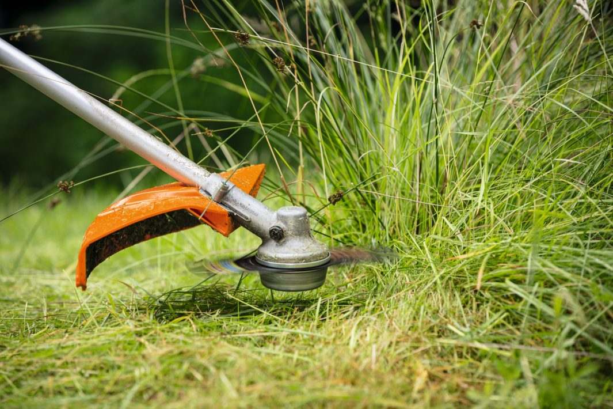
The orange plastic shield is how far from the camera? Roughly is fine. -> The orange plastic shield sits 96 centimeters from the camera.
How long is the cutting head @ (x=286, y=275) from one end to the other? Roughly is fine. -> End to end, the cutting head @ (x=286, y=275) spans about 25 centimeters.
